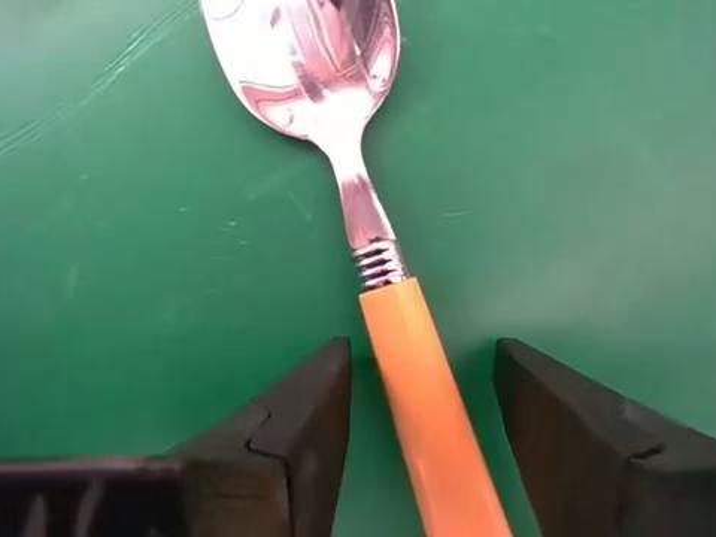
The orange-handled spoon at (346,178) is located 4.4 centimetres from the end effector's fingertips.
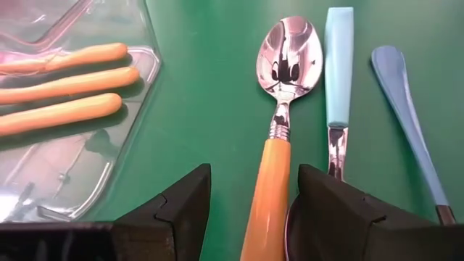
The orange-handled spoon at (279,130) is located 2.6 centimetres from the end effector's fingertips.
